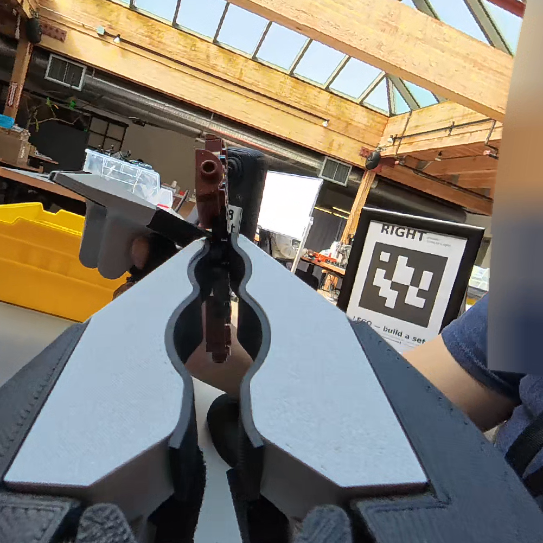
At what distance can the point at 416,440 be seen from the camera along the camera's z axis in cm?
7.3

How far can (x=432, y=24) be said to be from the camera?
4.47 metres

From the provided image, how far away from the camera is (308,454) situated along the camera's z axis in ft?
0.22

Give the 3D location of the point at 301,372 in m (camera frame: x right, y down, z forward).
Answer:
(0.005, 0.020, 0.084)

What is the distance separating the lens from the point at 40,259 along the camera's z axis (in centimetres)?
47.2

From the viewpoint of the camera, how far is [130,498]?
65mm

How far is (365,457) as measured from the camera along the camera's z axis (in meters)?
0.07

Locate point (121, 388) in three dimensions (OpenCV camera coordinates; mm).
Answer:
(-28, 22, 77)

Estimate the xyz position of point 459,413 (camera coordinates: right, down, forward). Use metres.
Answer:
(0.031, 0.025, 0.078)

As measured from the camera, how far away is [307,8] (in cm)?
412.5

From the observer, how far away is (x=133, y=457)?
65 millimetres

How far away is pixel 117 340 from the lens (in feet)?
0.29
